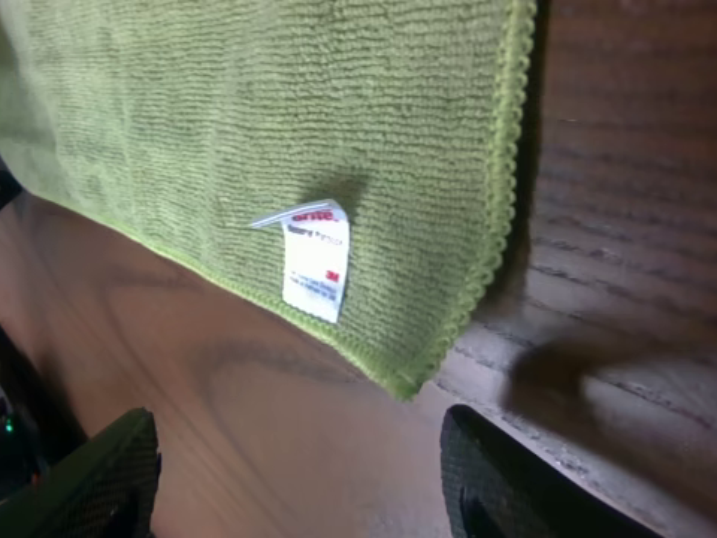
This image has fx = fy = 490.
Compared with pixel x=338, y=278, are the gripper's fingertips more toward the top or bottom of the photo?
bottom
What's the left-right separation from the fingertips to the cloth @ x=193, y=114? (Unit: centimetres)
3 centimetres to the left
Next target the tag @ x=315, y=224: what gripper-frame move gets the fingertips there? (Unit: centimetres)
1 centimetre to the right / 3 centimetres up / 4 centimetres forward
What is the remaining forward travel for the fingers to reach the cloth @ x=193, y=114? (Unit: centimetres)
approx. 8 centimetres
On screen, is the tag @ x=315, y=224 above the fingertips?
yes
